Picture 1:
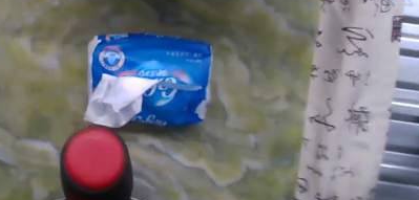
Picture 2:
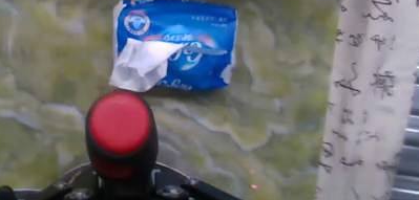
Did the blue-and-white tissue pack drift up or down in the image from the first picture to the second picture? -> Up
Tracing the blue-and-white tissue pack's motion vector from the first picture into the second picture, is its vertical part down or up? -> Up
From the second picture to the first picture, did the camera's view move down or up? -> Up
